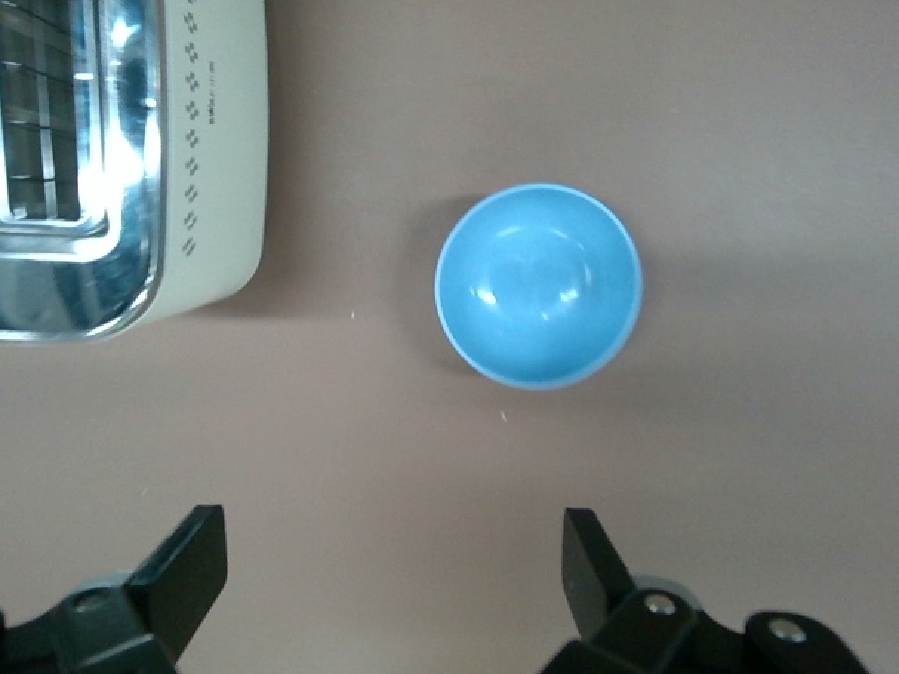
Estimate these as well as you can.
(1) Say whether the arm needs to shift left or right to align with the blue bowl at x=538, y=277.
Solution: right
(2) In the gripper's own coordinates, how far up or down is the blue bowl at x=538, y=277 from its approach axis, in millimeters?
Solution: 74 up
(3) From the fingertips, how far forward (along the gripper axis) is the blue bowl at x=538, y=277, in millimeters? Just the number.
Solution: 253
